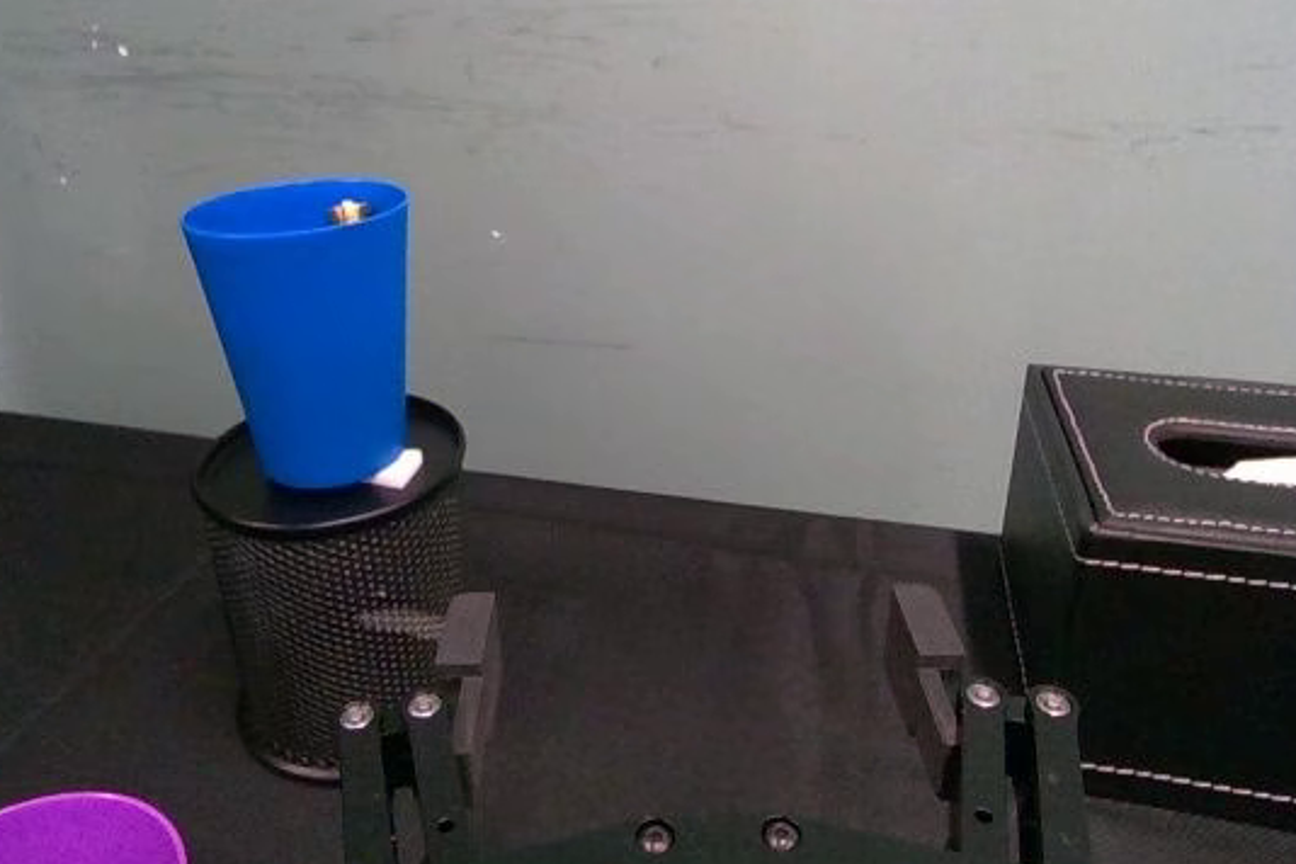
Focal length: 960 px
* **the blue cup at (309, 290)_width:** 0.05 m.
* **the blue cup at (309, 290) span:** 0.09 m.
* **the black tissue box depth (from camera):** 0.27 m.
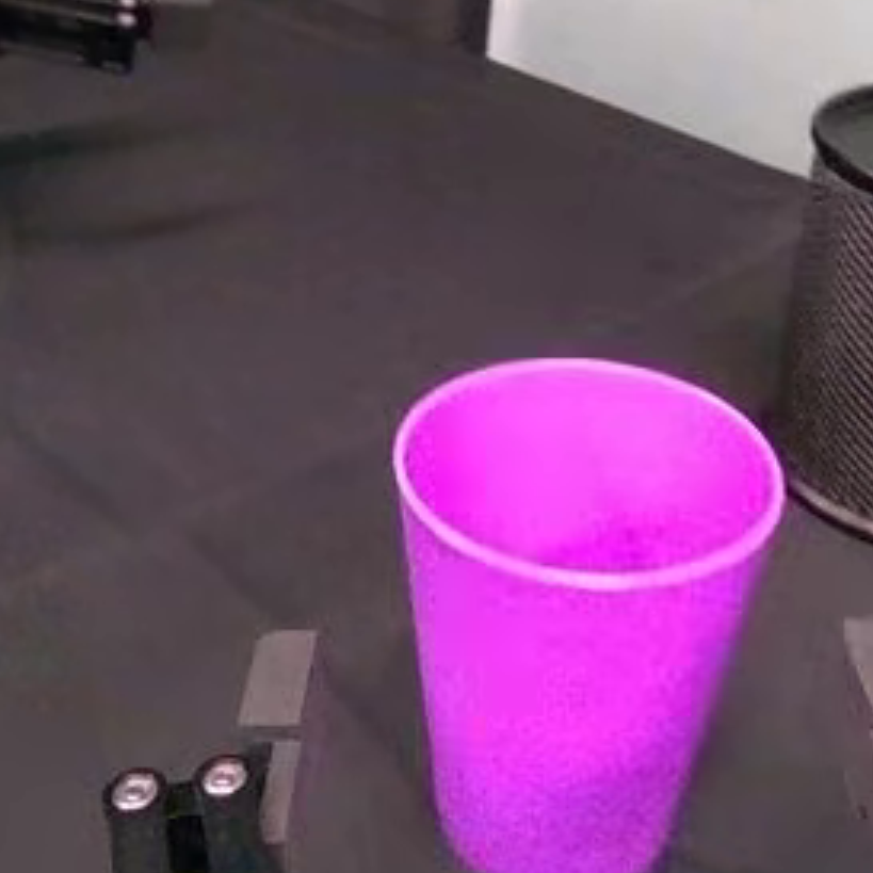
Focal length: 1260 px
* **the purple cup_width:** 0.05 m.
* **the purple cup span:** 0.09 m.
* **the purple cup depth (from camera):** 0.24 m.
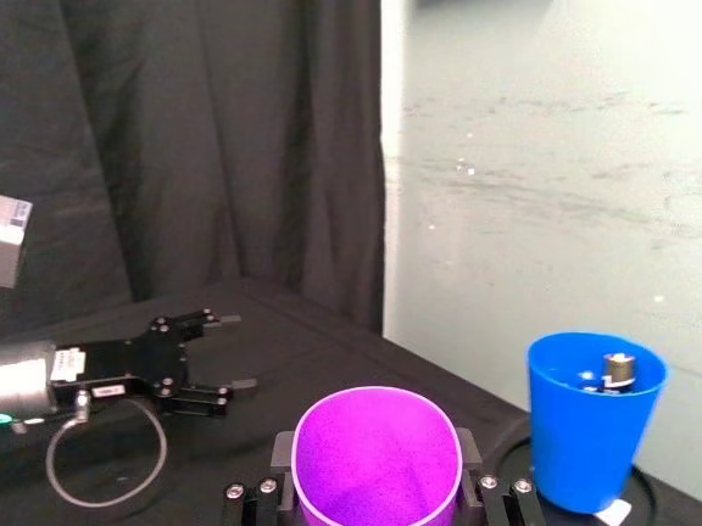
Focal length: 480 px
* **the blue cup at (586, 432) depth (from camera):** 0.22 m.
